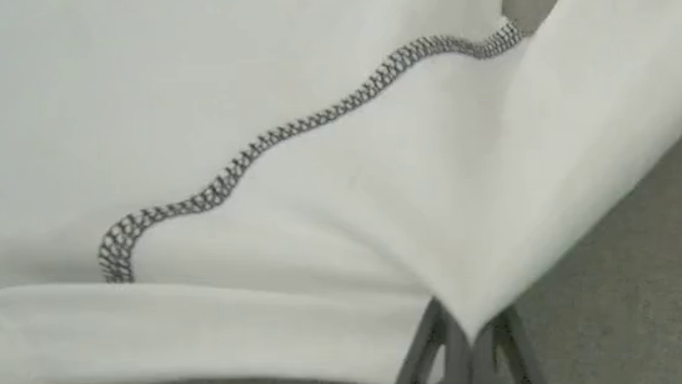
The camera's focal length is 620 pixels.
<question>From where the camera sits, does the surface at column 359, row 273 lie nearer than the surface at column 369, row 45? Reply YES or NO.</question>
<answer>YES</answer>
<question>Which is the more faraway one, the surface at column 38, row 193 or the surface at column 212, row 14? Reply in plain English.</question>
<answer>The more distant is the surface at column 212, row 14.</answer>
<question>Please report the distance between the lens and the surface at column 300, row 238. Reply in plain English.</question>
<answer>160 mm or so.</answer>
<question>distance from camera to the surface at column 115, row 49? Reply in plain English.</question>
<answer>Somewhere near 291 mm.</answer>
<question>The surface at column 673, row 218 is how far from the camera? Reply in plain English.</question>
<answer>Maybe 158 mm.</answer>
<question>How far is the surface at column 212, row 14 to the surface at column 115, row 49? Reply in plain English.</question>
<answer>Looks like 43 mm.</answer>
